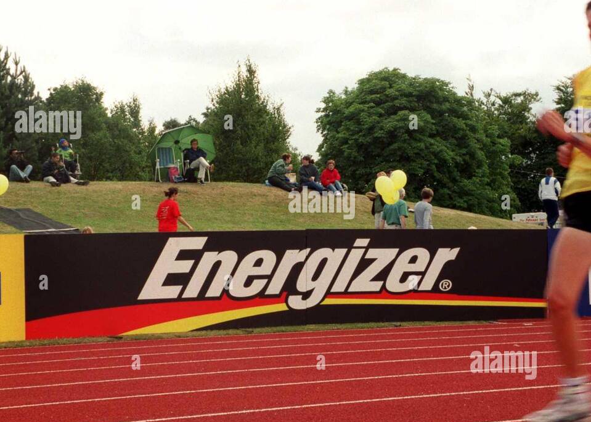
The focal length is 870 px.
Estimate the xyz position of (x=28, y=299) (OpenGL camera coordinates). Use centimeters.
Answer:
(-370, -122, -1210)

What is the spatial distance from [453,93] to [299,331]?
47705mm

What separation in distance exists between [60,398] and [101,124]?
238ft

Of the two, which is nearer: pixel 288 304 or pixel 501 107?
pixel 288 304

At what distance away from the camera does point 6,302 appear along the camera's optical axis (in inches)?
470

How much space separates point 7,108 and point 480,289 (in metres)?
53.7

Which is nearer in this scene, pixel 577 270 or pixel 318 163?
pixel 577 270

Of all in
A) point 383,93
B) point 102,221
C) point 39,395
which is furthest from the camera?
point 383,93

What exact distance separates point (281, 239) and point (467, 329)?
3112 millimetres

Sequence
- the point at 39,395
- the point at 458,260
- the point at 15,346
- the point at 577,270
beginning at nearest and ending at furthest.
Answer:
1. the point at 577,270
2. the point at 39,395
3. the point at 15,346
4. the point at 458,260

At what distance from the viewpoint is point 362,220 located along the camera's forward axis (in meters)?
27.1

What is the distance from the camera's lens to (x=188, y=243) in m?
12.8

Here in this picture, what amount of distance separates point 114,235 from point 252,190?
58.9 ft

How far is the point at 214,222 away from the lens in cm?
2621

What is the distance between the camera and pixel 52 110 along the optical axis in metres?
73.8

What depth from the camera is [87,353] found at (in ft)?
35.3

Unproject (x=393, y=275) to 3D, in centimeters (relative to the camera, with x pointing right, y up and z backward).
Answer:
(156, -103, -1374)

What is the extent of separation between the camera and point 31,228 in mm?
22714

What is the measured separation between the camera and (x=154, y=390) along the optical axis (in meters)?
7.49

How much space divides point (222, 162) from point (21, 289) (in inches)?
1425

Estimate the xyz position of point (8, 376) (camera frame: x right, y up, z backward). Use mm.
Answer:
(-2923, -1686, -8883)

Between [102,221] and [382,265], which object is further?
[102,221]

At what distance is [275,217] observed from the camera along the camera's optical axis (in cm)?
2766
